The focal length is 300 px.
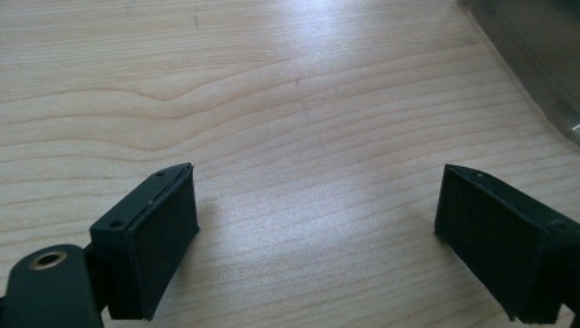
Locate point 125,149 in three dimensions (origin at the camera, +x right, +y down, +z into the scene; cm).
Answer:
(-6.4, -0.6, 11.6)

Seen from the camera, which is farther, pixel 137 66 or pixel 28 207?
pixel 137 66

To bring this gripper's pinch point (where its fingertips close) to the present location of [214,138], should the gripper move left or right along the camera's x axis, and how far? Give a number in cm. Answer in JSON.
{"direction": "left", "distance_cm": 4.0}

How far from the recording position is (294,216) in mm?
103

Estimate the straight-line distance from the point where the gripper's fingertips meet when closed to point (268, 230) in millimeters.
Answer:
26

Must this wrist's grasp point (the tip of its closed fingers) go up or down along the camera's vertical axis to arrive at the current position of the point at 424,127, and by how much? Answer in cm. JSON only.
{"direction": "up", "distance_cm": 2.2}

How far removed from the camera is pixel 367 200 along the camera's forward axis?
106 mm

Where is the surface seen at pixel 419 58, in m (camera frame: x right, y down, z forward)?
(0.061, -0.050, 0.139)

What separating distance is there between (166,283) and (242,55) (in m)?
0.11

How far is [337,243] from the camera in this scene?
9.9 cm

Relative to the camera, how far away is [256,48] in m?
0.14

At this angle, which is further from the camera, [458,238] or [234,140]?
[234,140]

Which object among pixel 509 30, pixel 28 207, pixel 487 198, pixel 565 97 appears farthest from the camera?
pixel 509 30

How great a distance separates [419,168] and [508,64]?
0.248 feet

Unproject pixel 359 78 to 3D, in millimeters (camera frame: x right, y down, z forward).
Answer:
(31, -38, 133)

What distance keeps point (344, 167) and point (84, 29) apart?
14.7 cm

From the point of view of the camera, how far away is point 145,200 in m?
0.07

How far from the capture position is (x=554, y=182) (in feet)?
0.36

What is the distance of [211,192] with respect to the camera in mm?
107

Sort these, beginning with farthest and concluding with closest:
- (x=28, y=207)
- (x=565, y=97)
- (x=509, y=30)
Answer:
(x=509, y=30), (x=565, y=97), (x=28, y=207)

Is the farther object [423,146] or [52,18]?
[52,18]

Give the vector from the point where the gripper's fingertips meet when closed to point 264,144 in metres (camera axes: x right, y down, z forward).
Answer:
(-0.020, -0.015, 0.003)

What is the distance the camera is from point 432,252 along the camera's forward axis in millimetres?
98

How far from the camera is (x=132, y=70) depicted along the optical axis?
135 millimetres

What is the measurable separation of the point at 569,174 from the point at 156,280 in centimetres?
14.4

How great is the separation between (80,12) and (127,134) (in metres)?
0.09

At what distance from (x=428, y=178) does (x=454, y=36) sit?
0.08 m
